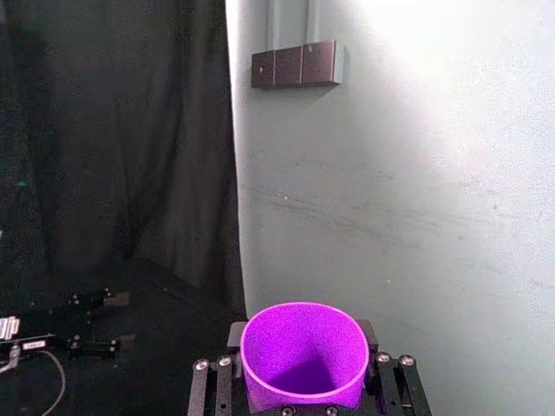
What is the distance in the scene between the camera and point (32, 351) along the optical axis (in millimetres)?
403

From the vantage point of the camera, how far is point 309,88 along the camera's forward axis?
0.838 meters

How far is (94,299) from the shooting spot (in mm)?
472

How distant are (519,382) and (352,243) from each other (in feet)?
1.331

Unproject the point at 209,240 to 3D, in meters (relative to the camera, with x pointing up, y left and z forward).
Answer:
(-0.096, 0.202, 1.020)

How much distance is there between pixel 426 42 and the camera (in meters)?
0.642

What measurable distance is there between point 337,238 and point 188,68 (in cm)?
59.9

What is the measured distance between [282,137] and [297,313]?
79.5 centimetres

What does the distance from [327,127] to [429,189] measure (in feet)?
0.914

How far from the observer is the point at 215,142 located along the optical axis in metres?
0.969

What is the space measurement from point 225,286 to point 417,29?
793mm

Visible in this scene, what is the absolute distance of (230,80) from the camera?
93.6 cm

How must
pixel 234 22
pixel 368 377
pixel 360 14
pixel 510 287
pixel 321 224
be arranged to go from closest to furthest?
pixel 368 377 → pixel 510 287 → pixel 360 14 → pixel 321 224 → pixel 234 22

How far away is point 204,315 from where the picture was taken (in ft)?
2.215

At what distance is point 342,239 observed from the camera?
0.833 meters

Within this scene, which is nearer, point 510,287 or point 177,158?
point 510,287

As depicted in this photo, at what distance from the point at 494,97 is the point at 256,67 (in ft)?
1.853

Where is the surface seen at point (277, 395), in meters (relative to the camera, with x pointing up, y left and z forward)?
(-0.063, 0.000, 0.115)

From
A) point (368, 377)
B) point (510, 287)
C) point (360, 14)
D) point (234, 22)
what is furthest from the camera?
point (234, 22)

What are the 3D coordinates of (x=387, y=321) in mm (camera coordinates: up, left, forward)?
(-261, -254, 786)

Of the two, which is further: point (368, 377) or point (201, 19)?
point (201, 19)

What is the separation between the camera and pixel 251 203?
1034mm

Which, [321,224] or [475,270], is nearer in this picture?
[475,270]
